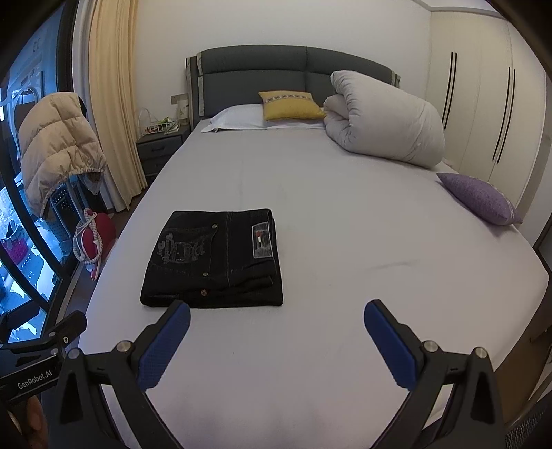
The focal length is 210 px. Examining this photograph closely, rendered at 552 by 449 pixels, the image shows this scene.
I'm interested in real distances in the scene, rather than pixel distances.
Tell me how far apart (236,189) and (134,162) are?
1318 millimetres

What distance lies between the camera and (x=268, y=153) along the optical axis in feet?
2.810

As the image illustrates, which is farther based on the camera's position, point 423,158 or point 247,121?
point 247,121

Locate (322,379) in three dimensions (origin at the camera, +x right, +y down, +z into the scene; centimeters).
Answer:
(6.8, 21.0, 26.0)

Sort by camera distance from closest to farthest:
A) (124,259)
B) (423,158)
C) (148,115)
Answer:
(124,259) < (423,158) < (148,115)

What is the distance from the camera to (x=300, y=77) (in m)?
1.330

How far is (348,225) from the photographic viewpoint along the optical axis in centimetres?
51.8

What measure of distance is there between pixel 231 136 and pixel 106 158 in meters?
0.944

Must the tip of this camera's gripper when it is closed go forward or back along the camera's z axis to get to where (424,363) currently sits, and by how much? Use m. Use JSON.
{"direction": "back", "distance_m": 0.070}

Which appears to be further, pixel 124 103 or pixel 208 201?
pixel 124 103

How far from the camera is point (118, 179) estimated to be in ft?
3.922

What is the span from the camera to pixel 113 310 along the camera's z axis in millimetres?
311

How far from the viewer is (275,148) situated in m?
0.906

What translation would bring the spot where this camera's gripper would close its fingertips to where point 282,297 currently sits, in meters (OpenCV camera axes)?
(0.009, 0.065, 0.229)

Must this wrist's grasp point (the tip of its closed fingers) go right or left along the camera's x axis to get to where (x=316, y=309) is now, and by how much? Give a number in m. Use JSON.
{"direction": "right", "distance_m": 0.069}

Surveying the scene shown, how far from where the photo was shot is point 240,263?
15.34 inches

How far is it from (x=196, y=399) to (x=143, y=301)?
0.200 m

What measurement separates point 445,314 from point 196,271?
523 millimetres

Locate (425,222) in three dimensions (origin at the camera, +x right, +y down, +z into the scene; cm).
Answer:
(46.3, -5.3, 53.6)

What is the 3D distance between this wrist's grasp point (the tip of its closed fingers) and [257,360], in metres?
0.216

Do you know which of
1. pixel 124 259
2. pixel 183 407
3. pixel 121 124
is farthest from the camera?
pixel 121 124

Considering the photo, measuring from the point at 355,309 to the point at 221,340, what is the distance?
240 millimetres

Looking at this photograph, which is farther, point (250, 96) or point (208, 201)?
point (250, 96)

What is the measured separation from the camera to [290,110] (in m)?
1.167

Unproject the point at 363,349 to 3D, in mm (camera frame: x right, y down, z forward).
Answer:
(144, 182, 292)

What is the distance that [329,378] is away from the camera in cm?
26.0

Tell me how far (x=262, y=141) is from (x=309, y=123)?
452 millimetres
